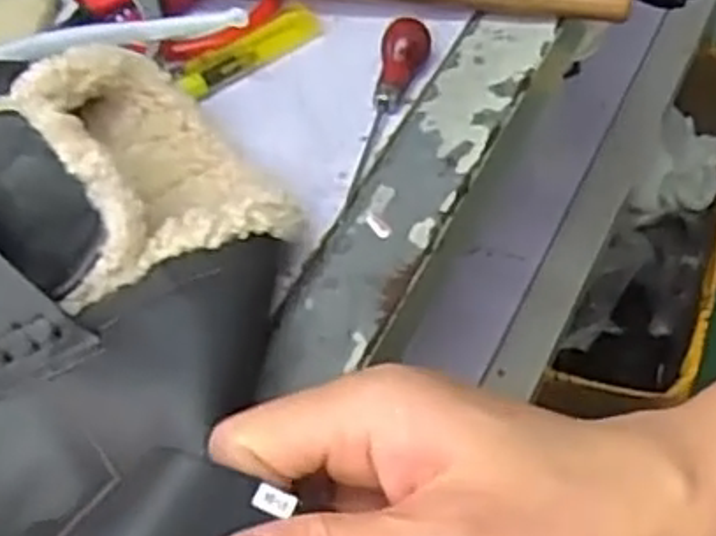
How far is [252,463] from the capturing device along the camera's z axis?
25.2 centimetres

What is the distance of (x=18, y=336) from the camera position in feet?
1.08

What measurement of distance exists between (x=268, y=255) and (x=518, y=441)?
14.6cm

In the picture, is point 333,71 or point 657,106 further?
point 657,106

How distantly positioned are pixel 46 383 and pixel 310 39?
0.22m

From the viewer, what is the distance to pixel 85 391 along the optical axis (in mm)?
329

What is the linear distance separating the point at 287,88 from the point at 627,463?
0.881 feet

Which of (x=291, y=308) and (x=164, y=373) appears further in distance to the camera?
(x=291, y=308)

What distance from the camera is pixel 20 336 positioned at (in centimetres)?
32.9

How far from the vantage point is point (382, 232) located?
399 mm

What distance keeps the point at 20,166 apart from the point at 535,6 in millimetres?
238

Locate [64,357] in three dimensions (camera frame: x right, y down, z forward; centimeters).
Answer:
(-9.4, 2.9, 33.0)

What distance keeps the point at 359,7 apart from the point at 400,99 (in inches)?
2.49

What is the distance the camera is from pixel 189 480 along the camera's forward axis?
0.25m

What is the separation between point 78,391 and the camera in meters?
0.33

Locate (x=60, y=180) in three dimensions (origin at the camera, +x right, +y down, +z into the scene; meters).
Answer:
(-0.103, -0.031, 0.358)

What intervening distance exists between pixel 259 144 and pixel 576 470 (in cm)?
23.8

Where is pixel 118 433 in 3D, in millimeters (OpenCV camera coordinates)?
(-76, 53, 328)

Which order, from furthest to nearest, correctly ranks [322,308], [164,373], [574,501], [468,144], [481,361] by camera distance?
[481,361], [468,144], [322,308], [164,373], [574,501]

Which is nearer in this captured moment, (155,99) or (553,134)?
(155,99)

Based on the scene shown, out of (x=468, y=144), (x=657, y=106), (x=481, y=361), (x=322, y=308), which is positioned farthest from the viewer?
(x=657, y=106)

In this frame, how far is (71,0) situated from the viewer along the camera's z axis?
1.613 ft

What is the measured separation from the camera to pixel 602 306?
3.278 feet
